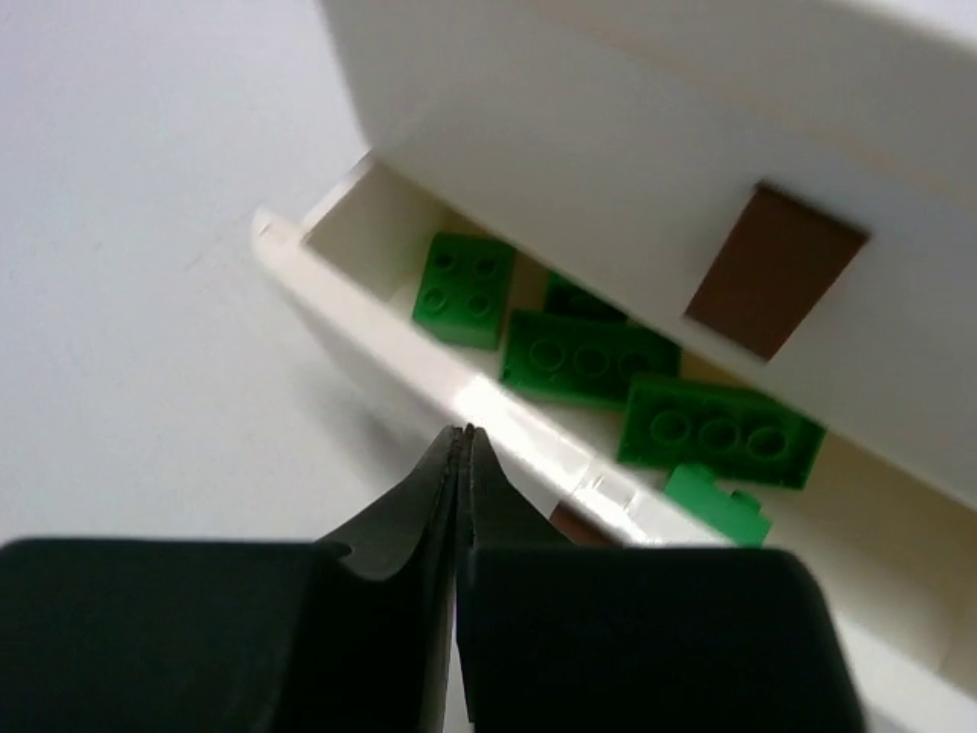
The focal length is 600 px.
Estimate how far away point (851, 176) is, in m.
0.091
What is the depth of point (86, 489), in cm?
30.5
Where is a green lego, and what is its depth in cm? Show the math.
Location: (460, 306)
Endpoints: (453, 342), (472, 237)
Size in the image = sqrt((472 - 453)^2 + (342 - 237)^2) = 107 px
Physical size ≈ 4.1 cm
Depth = focal length * physical size / size in the image = 600 * 4.1 / 107 = 23.0 cm
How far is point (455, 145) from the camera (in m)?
0.154
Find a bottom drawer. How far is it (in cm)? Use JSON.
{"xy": [887, 545], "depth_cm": 19.9}
